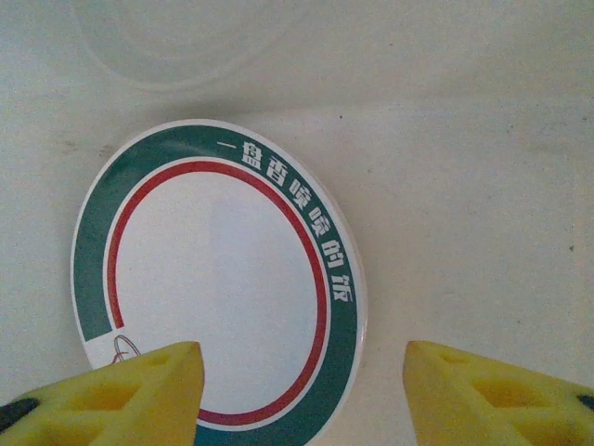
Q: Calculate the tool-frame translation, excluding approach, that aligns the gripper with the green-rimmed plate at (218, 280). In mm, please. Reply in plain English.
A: To center the green-rimmed plate at (218, 280) on the tool axis, the gripper moves 46 mm left and 44 mm down.
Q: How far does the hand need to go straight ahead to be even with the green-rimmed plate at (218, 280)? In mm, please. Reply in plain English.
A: Only counting the approach direction, the green-rimmed plate at (218, 280) is forward of the fingertip plane by 100 mm.
